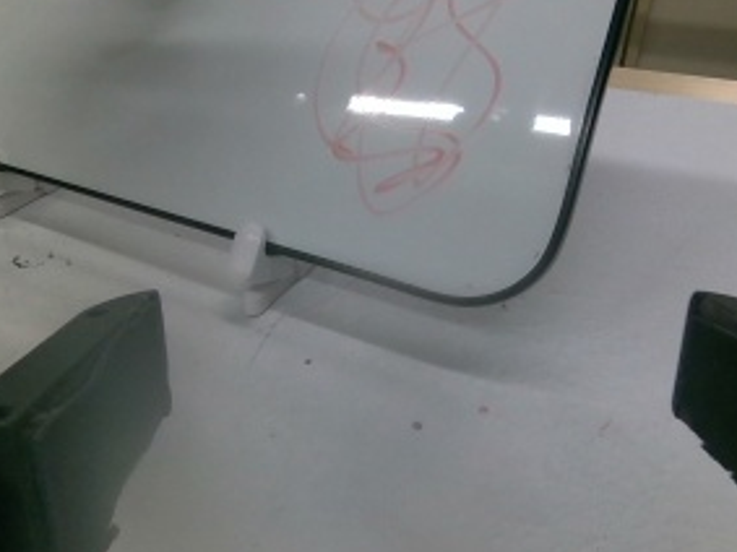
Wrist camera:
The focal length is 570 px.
| real distance point (451, 290) to point (720, 384) (cm) | 10.2 |
| depth of point (235, 165) (cm) | 21.8 |
| point (720, 384) vs point (545, 253) nearer | point (720, 384) |
| point (436, 24) z distance from camera (cm) | 19.0 |
| greater camera distance (point (451, 290), point (670, 144)) | point (670, 144) |
